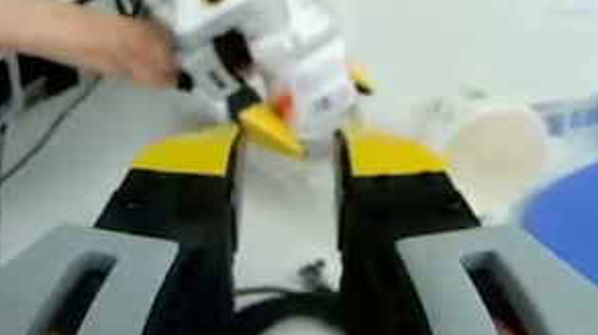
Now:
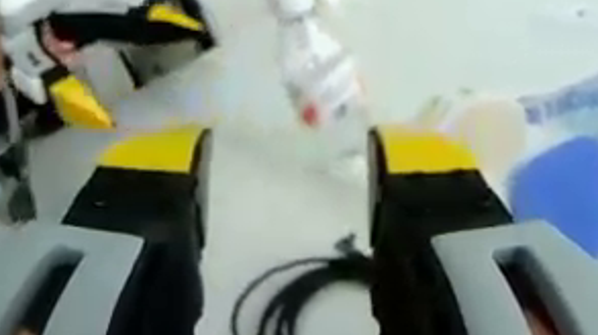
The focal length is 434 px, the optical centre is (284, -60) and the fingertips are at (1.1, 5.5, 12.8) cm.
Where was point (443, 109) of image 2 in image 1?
[446, 113]
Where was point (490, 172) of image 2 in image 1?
[493, 189]
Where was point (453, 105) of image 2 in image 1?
[458, 109]
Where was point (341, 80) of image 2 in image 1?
[325, 67]
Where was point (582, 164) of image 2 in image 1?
out of view
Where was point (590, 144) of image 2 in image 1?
out of view
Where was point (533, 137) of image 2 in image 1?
[555, 153]
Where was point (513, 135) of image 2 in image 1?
[531, 150]
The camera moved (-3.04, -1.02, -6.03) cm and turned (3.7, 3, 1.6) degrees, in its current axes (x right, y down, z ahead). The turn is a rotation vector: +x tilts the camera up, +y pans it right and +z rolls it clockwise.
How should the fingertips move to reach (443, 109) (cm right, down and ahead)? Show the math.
Same point in image 1: (446, 113)
Lens distortion: too large to triangulate
Estimated depth: about 27.8 cm
Right of the camera: about 11.4 cm
Down from the camera: about 12.0 cm
Offset = (right, down, depth) - fingertips = (11.4, 12.0, 27.8) - (1.1, 5.5, 12.8) = (10.3, 6.5, 15.0) cm
If I closed now, would that point be between the fingertips? no
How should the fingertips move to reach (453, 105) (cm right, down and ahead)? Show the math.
Same point in image 1: (458, 109)
Lens distortion: too large to triangulate
Estimated depth: about 27.6 cm
Right of the camera: about 12.0 cm
Down from the camera: about 11.7 cm
Offset = (right, down, depth) - fingertips = (12.0, 11.7, 27.6) - (1.1, 5.5, 12.8) = (10.9, 6.2, 14.8) cm
If I closed now, would that point be between the fingertips? no
